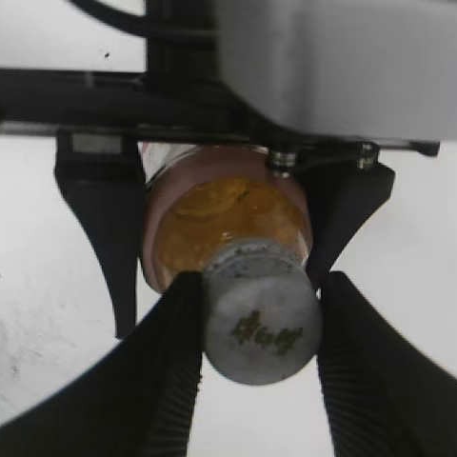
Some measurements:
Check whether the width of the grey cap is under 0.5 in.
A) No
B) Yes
A
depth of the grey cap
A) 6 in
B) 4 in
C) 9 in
B
